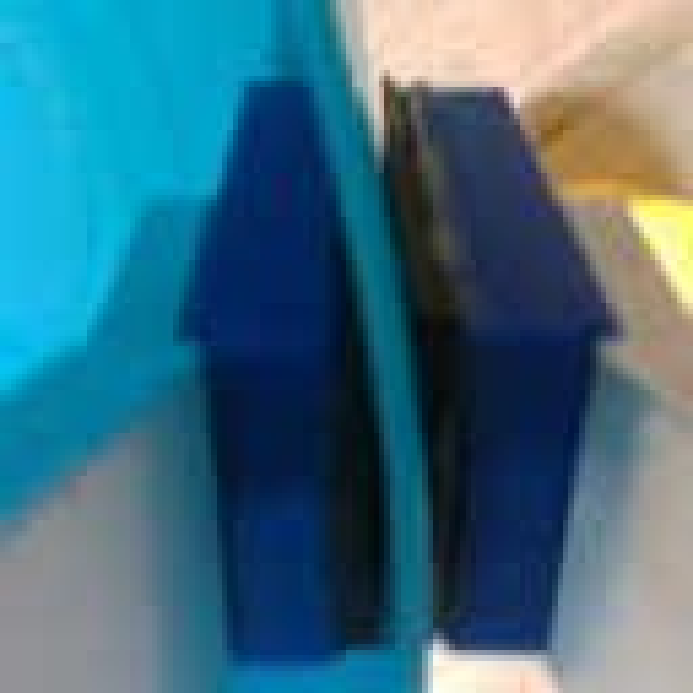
[INFO] the spot at (441, 51) z distance from camera: 0.224 m
[INFO] estimated 3D distance, the spot at (652, 46) to the spot at (441, 51): 0.070 m
[INFO] the spot at (430, 46) → the spot at (571, 51) length: 0.047 m
